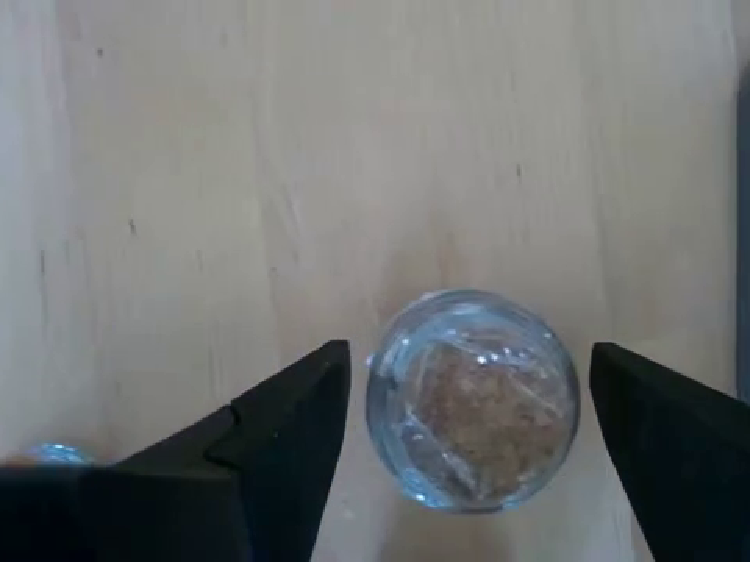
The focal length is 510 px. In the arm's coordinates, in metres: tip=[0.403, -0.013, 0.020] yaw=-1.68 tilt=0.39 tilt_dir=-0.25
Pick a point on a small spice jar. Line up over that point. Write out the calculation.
Small spice jar: pixel (474, 391)
Spot straight below the gripper: (477, 364)
Offset right in the picture ≈ -0.004 m
Offset up in the picture ≈ -0.001 m
Picture right, in the arm's axes = (cos(yaw), sin(yaw)) = (cos(-1.68), sin(-1.68)) = (-0.109, -0.994)
Picture up, in the arm's axes = (-sin(yaw), cos(yaw)) = (0.994, -0.109)
Move = offset right × picture right + offset up × picture up = -0.004 × (-0.109, -0.994) + (-0.001) × (0.994, -0.109) = (-0.001, 0.004) m
Target = tip + move = (0.403, -0.013) + (-0.001, 0.004) = (0.402, -0.009) m
Length of the move = √((-0.001)² + 0.004²) = 0.004 m
Lined up already (within 0.02 m)? 0.004 < 0.02, so yes
